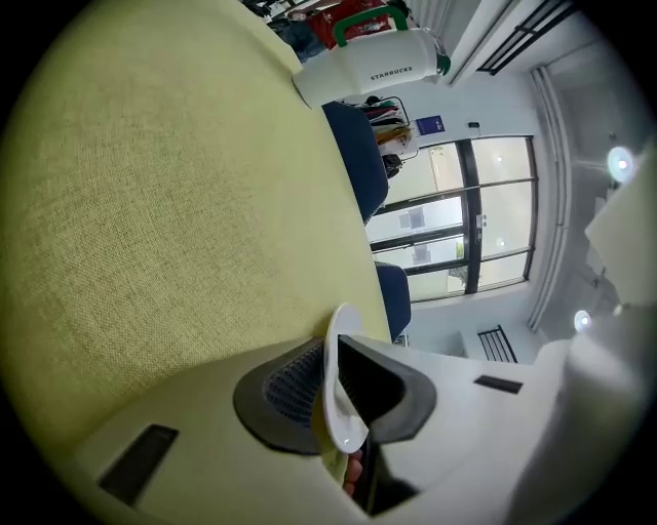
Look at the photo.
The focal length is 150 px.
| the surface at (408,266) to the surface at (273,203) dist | 3839 millimeters |
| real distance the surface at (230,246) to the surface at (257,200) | 38 millimeters |
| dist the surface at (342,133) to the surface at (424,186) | 3112 millimeters |
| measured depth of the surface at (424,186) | 2599 millimeters |
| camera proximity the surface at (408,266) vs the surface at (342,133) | The surface at (342,133) |
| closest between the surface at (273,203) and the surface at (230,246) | The surface at (230,246) |
